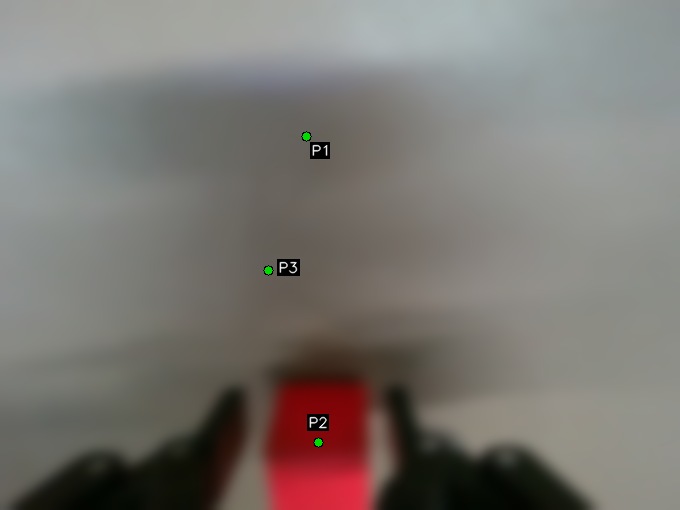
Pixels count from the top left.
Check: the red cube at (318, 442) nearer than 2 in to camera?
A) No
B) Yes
A)

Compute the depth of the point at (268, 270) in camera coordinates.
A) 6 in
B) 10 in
A)

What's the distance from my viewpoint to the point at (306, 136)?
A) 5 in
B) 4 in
A)

